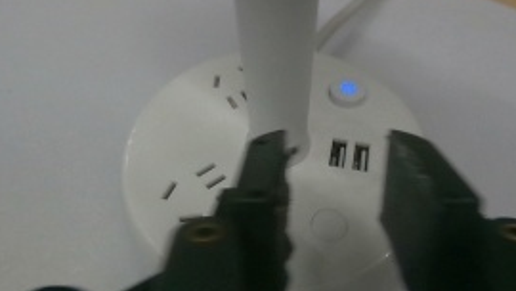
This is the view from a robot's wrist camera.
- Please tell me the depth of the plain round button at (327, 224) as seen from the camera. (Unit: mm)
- It's 138 millimetres away.
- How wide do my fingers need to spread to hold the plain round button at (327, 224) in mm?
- I'd say 11 millimetres.
